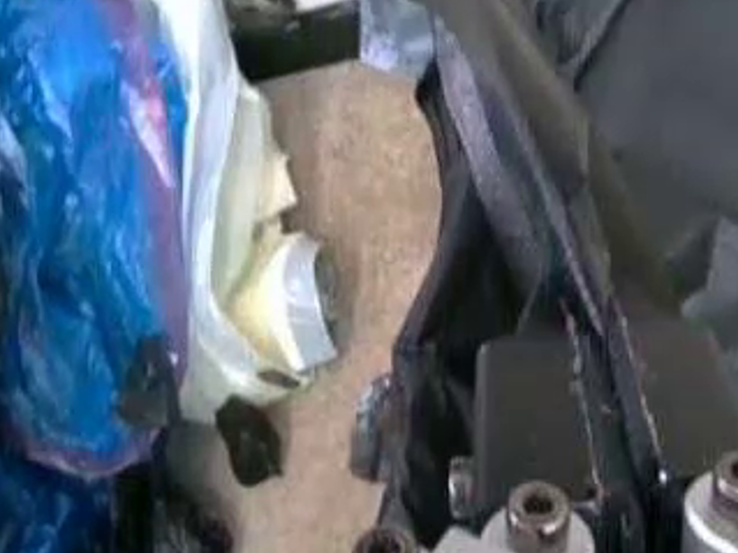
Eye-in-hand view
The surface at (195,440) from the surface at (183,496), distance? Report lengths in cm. 5.9 centimetres.
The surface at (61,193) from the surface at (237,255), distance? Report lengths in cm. 12.5 centimetres.
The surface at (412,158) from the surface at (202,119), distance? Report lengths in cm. 16.8 centimetres.
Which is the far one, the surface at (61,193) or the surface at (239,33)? The surface at (239,33).
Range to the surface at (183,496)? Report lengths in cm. 62.1 centimetres.
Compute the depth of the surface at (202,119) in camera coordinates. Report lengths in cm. 62.7 centimetres.
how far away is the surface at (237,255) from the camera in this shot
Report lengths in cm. 61.6 centimetres.
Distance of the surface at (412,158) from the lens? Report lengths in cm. 62.9 centimetres.
